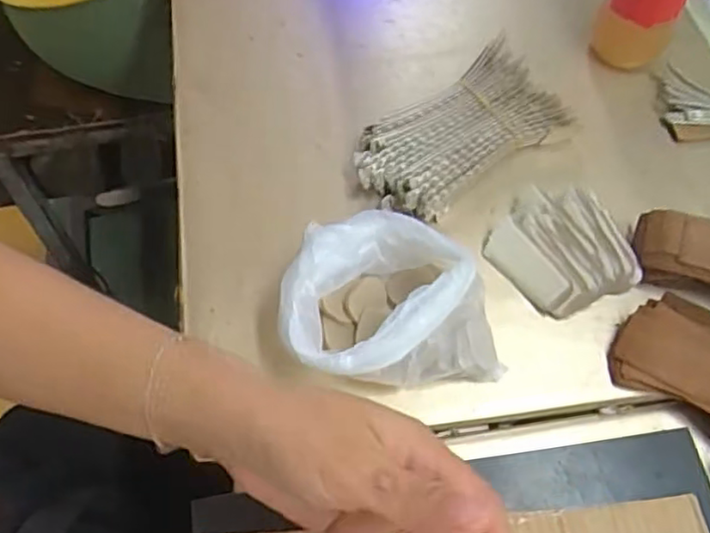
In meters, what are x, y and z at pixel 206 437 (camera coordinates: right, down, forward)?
(-0.066, 0.076, 0.291)

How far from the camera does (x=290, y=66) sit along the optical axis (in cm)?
55.1

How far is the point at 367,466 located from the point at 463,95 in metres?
0.342

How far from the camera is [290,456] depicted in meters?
0.258

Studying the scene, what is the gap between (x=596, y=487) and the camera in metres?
0.385

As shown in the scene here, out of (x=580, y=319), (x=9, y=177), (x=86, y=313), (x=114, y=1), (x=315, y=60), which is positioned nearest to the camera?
(x=86, y=313)

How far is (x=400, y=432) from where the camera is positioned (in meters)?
0.264

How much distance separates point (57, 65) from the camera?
786 mm

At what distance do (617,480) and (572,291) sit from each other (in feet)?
0.410

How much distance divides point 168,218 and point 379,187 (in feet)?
2.579

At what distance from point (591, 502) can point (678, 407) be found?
0.104m

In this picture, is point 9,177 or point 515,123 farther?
point 9,177

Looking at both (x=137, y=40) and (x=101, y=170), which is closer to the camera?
(x=137, y=40)

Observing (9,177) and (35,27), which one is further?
(9,177)

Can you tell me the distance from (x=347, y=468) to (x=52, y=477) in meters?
0.265

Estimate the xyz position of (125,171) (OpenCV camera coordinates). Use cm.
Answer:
(-32.6, -13.5, 93.1)

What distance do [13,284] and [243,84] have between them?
0.291 metres

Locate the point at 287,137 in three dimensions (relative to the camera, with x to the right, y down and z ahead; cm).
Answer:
(-5.4, -10.4, 52.6)

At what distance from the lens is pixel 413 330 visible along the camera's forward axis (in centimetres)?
38.8

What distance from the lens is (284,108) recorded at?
0.538 m

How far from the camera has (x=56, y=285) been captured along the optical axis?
1.069ft

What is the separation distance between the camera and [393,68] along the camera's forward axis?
554 millimetres

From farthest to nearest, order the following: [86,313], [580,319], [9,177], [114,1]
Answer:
1. [9,177]
2. [114,1]
3. [580,319]
4. [86,313]
